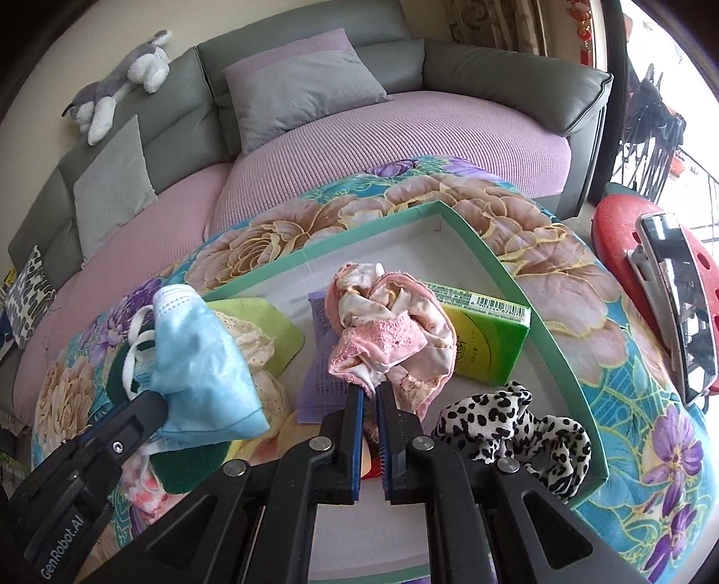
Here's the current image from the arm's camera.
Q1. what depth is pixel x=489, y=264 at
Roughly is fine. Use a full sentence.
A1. Measured from the camera, pixel x=489, y=264 is 17 cm away.

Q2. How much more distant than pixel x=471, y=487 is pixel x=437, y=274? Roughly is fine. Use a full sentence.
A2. Behind pixel x=471, y=487, at a greater camera distance, sits pixel x=437, y=274, by 14 cm.

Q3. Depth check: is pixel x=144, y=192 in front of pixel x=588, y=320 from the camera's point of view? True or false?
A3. false

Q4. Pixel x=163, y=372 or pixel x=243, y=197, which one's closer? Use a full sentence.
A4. Comparing how far pixel x=243, y=197 and pixel x=163, y=372 are from the camera, the nearer is pixel x=163, y=372.

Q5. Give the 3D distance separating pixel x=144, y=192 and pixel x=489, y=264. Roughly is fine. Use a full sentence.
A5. Pixel x=489, y=264 lies at a distance from pixel x=144, y=192 of about 91 cm.

